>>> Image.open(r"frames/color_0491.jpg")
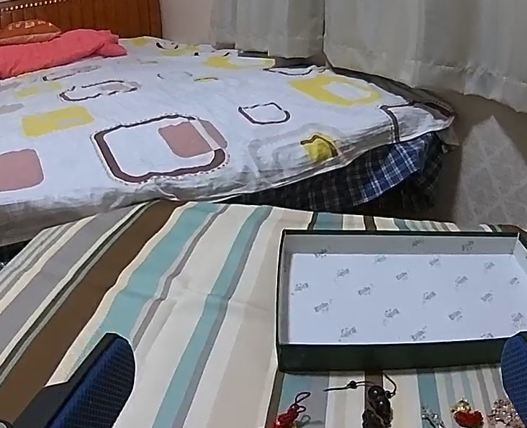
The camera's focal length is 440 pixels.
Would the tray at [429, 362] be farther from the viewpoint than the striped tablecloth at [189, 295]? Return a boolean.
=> False
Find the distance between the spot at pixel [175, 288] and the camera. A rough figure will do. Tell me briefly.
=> Maybe 51 cm.
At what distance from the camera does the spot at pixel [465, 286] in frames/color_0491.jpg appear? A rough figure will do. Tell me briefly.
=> Around 50 cm.
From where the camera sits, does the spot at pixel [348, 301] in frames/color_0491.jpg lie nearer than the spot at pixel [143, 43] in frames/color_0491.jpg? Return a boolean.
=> True
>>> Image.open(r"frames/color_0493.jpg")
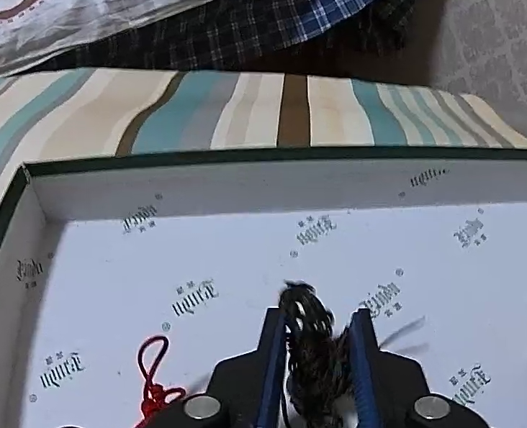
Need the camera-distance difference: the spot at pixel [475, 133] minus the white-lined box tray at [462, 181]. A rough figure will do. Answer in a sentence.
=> My estimate is 6 cm.
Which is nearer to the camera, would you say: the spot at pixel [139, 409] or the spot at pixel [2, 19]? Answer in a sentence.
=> The spot at pixel [139, 409] is closer.
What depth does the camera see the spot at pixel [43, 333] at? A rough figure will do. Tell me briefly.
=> Maybe 15 cm.
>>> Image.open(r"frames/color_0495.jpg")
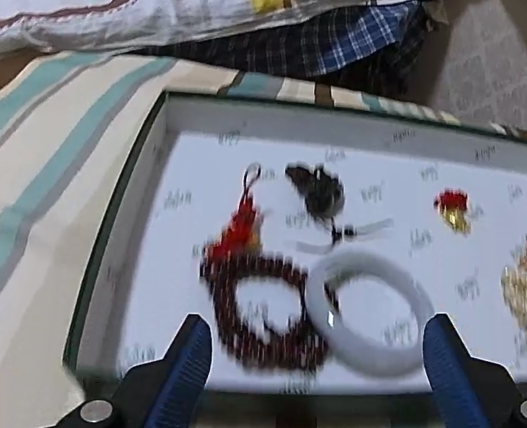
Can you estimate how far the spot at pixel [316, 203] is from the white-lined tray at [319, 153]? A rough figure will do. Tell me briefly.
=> About 6 cm, straight-line.
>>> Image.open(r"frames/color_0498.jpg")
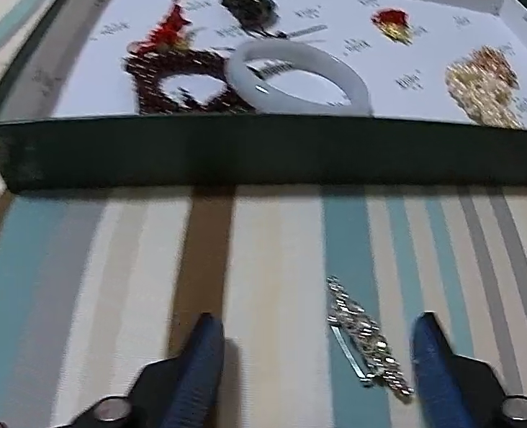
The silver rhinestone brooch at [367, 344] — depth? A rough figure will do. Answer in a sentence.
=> I'd say 13 cm.
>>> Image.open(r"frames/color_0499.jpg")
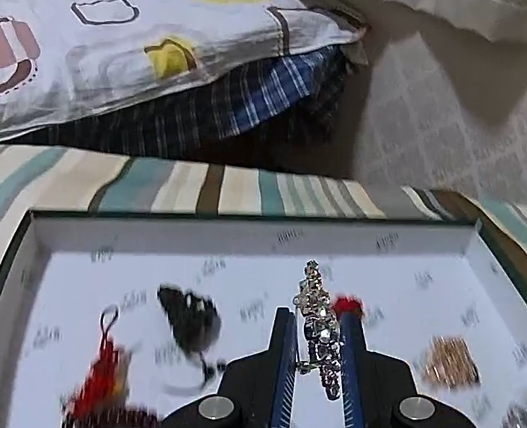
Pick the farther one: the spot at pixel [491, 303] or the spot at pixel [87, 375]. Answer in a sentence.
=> It's the spot at pixel [491, 303].
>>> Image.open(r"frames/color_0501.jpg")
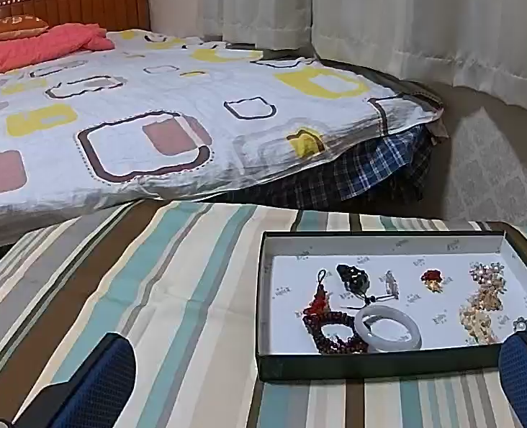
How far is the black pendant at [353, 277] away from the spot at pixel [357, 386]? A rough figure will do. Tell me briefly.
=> Straight line: 15 cm.
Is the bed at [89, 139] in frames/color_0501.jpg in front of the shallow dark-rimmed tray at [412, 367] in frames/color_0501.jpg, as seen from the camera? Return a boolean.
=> False
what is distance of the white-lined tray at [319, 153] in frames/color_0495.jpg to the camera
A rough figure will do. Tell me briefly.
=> 32 cm.
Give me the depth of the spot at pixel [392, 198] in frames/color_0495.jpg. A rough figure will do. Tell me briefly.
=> Roughly 29 cm from the viewpoint.
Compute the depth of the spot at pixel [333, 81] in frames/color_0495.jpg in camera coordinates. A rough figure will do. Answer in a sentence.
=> The spot at pixel [333, 81] in frames/color_0495.jpg sits about 80 cm away.
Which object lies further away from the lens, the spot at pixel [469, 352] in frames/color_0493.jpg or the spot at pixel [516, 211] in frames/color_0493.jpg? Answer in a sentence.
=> The spot at pixel [516, 211] in frames/color_0493.jpg sits farther back.
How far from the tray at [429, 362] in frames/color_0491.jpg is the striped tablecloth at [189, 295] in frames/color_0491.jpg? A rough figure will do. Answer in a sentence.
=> That's roughly 27 cm.
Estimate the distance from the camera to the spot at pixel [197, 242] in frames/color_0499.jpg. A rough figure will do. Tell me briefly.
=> Roughly 29 cm from the viewpoint.
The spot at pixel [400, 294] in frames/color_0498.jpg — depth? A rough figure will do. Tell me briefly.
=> 15 cm from the camera.
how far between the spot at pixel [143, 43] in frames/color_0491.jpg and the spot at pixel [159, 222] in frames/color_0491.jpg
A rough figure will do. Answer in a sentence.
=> That's roughly 206 cm.
